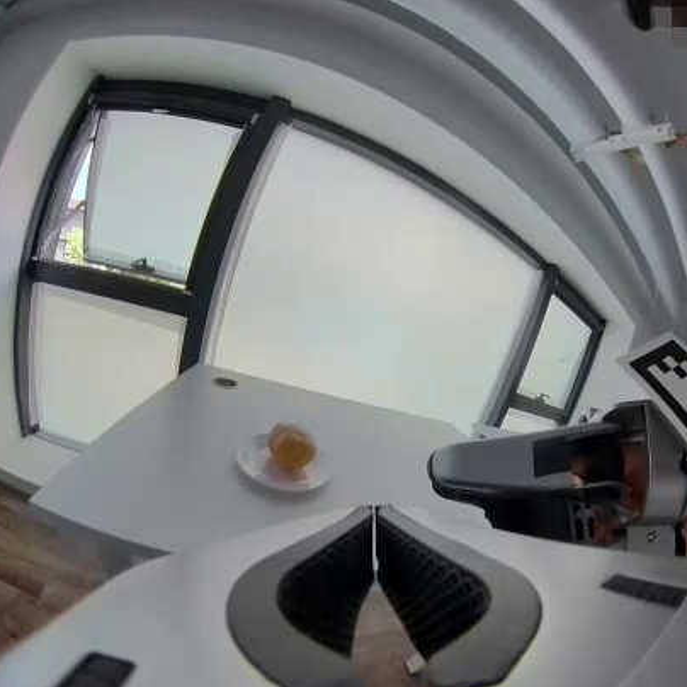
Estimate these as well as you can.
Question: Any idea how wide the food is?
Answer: Best guess: 2.8 in.

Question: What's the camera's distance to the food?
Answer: It's about 13.6 in away.

